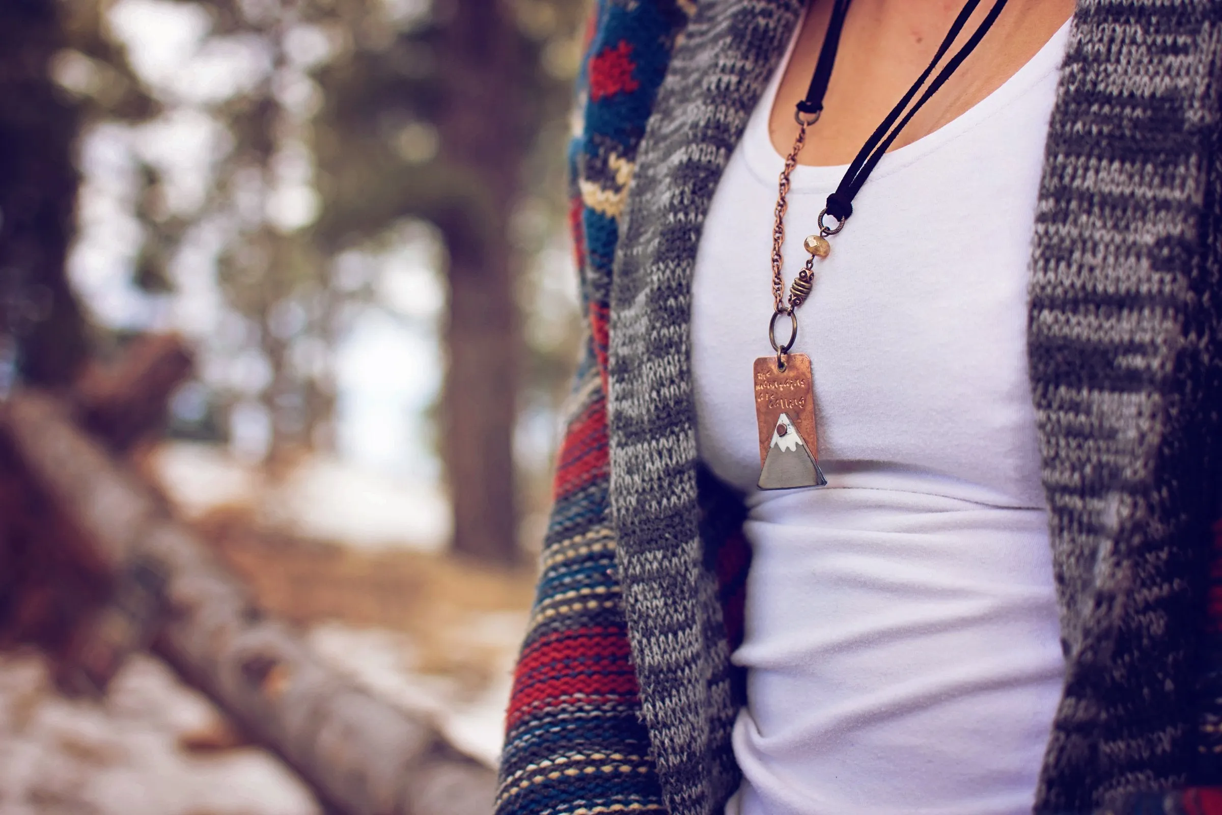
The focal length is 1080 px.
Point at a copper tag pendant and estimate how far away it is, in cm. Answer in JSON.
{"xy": [787, 424], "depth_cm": 39.8}
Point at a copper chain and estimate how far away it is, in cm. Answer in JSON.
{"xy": [780, 218], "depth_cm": 41.7}
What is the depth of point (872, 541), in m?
0.382
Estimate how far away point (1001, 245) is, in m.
0.364
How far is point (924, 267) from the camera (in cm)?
37.7
